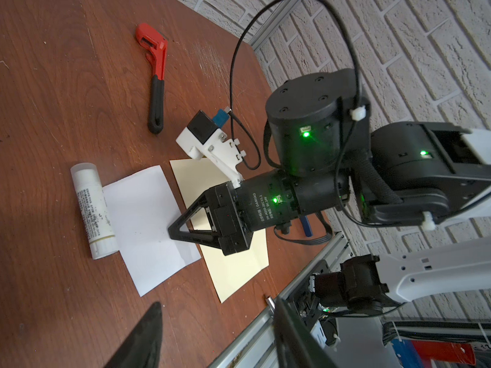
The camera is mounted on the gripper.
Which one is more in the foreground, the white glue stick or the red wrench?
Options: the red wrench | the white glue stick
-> the white glue stick
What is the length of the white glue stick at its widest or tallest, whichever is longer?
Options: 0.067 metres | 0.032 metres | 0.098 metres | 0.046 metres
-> 0.098 metres
